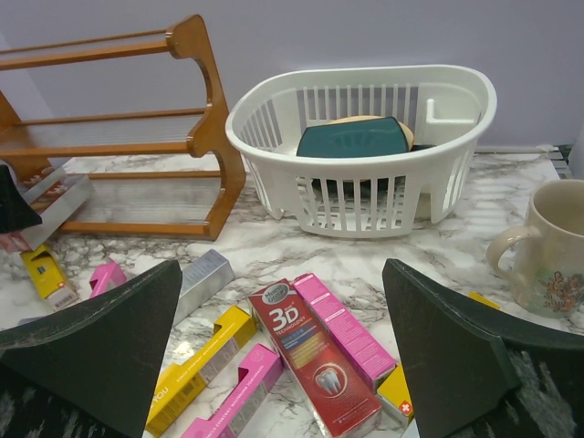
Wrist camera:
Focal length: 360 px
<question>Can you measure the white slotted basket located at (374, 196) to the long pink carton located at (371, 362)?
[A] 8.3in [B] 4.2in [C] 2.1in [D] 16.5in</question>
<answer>[A] 8.3in</answer>
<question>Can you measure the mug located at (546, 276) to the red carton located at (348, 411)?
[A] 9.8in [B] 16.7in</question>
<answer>[A] 9.8in</answer>
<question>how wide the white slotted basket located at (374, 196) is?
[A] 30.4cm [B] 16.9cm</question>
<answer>[A] 30.4cm</answer>
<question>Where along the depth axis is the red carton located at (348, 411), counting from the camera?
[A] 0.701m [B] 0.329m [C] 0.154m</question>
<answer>[B] 0.329m</answer>
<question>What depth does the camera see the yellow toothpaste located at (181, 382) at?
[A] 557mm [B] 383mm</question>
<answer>[B] 383mm</answer>
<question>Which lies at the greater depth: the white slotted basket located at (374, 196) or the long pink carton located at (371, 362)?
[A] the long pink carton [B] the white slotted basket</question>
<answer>[B] the white slotted basket</answer>
